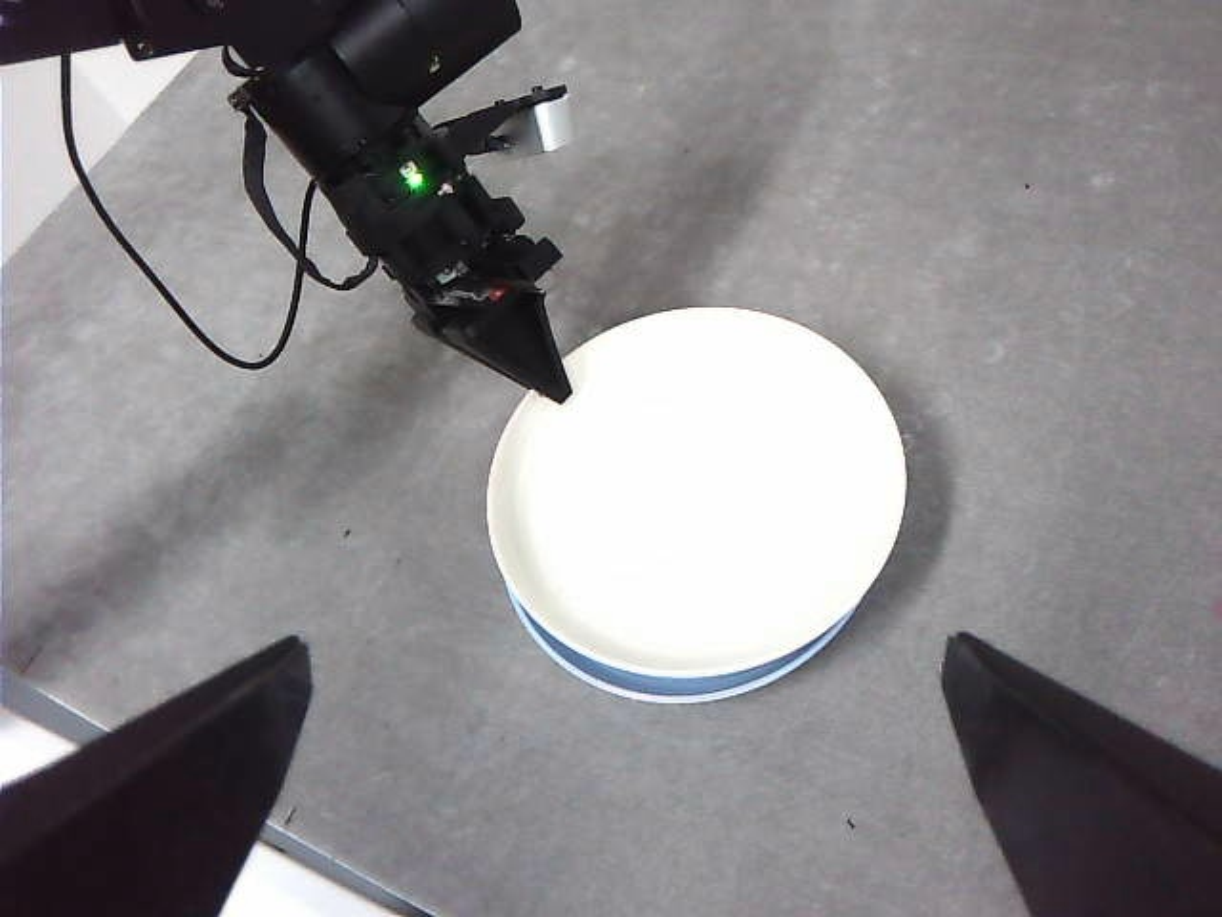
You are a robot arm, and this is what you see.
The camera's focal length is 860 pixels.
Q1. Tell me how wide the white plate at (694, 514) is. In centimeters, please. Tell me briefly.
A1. Approximately 19.8cm.

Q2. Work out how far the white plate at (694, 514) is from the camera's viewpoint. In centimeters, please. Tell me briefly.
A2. Depth: 42.9cm.

